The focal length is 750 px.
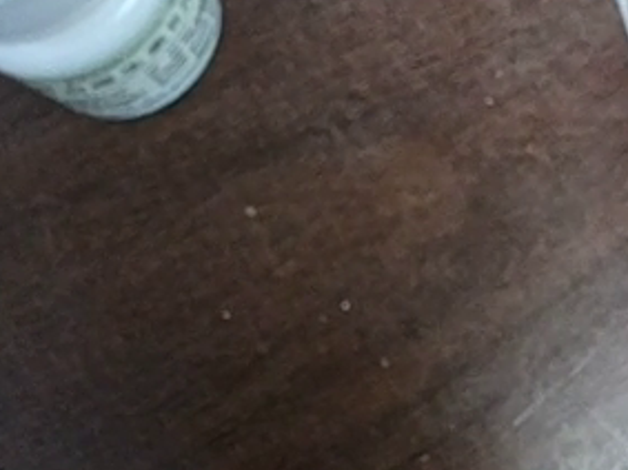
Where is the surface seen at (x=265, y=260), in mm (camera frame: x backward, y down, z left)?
(-110, 4, 7)

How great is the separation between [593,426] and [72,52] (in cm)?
8.9

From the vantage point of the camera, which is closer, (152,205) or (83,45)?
(83,45)

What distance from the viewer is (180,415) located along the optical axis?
10.9 centimetres

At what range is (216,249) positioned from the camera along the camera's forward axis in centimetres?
11.0

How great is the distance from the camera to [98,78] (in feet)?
0.286

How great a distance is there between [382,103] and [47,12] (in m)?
0.054

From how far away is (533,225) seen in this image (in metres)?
0.107

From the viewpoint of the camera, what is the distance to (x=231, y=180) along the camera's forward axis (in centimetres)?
11.0

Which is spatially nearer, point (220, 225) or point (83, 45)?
point (83, 45)

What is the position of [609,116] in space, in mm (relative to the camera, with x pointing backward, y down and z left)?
(-107, -19, -45)

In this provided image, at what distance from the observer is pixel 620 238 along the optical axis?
10.6 cm

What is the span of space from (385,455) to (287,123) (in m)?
0.051

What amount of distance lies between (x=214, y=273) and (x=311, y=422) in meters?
0.026

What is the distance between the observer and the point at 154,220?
0.364 feet

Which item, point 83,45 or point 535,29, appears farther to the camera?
point 535,29

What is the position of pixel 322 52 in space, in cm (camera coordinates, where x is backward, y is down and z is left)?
(-11.0, -2.7, -0.1)

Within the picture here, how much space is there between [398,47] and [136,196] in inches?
1.77

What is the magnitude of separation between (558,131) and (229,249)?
0.052 metres

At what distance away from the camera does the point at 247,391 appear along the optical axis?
109 mm

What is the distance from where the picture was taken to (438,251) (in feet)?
0.355
